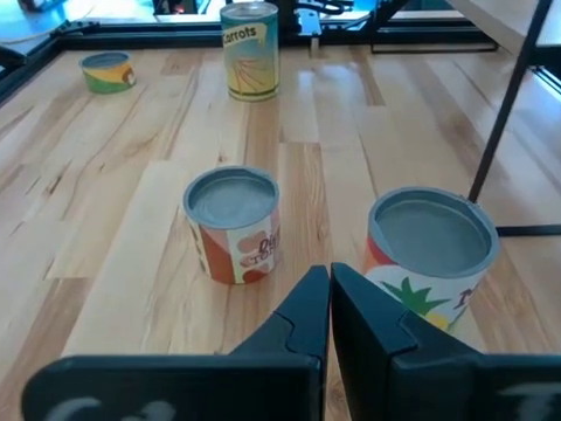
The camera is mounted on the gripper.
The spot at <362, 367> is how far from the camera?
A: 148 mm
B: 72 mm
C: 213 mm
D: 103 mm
B
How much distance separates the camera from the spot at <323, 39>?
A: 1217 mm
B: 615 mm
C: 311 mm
B
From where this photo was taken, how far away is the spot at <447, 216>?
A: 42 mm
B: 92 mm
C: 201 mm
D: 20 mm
C
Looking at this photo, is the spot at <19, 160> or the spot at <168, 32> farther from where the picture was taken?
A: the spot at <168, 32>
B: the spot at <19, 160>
A
